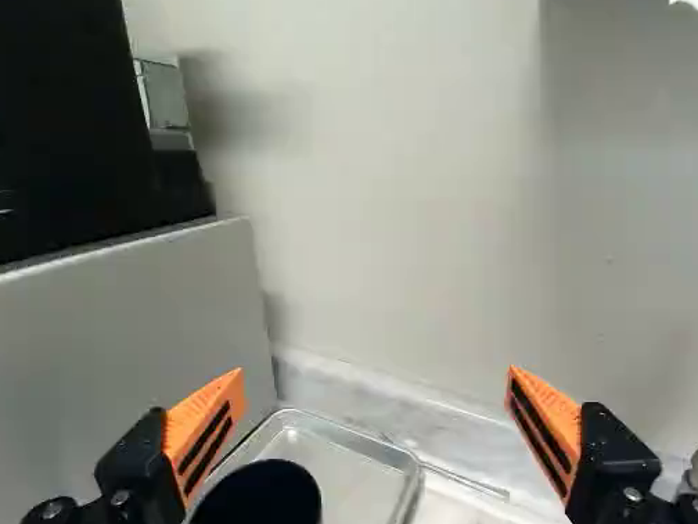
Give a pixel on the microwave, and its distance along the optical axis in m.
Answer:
[56, 93], 0.271 m

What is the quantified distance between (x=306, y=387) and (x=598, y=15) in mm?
532

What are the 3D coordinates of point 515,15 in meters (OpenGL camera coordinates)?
(0.143, 0.208, -0.294)

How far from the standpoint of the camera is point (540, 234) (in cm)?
32.4

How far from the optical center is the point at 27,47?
0.830ft

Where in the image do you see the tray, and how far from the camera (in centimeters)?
(363, 487), 39.5 centimeters

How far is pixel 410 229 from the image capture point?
0.390m

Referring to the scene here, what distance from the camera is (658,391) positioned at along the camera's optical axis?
0.304m

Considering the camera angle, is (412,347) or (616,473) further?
(412,347)

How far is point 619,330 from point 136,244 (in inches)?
18.18

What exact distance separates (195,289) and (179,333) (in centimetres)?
4.7

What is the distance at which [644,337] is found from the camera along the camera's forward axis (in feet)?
0.983

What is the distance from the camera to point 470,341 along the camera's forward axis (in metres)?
0.391

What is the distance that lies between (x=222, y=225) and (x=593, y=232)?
37.4 cm

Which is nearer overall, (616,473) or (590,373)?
(616,473)

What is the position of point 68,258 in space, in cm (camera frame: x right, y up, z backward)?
(-20.7, 0.1, -26.0)

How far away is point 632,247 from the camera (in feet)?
0.949

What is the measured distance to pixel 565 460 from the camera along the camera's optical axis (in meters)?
0.101

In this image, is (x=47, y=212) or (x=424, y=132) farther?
(x=424, y=132)
